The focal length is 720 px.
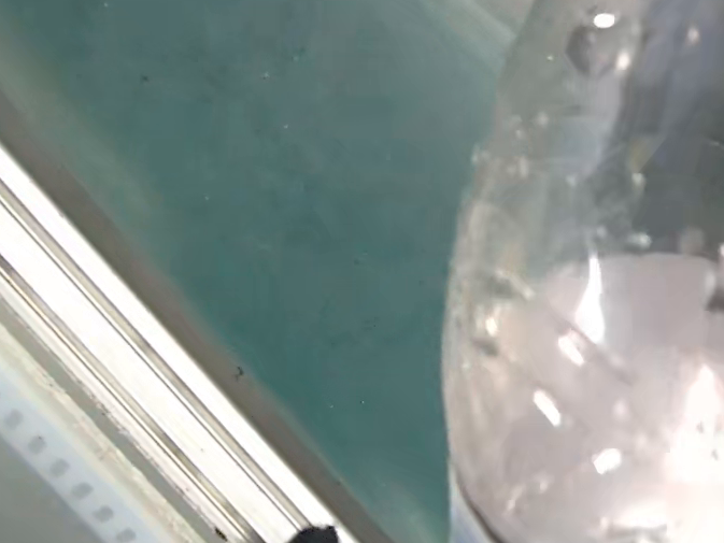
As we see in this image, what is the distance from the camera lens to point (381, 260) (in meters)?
0.17

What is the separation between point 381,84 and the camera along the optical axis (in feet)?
0.46

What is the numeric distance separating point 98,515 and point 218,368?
0.12 metres

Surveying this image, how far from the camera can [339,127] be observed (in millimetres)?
153

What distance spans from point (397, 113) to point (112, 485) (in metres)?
0.21

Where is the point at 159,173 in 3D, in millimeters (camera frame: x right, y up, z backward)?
(-45, 24, -197)

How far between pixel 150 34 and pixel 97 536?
222 millimetres

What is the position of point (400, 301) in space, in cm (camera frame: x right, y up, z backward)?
(1.0, -0.6, -17.1)

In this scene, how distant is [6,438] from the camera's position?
336 mm

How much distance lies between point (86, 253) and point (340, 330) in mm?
84

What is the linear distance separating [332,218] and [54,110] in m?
0.08

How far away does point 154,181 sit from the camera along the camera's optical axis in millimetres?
200

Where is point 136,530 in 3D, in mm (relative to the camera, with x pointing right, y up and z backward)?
(-72, -83, -317)

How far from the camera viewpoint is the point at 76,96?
19.9 centimetres

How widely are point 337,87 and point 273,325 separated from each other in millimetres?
74

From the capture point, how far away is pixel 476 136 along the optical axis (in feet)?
0.43

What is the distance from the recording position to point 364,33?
0.14 m

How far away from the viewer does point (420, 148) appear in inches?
5.61
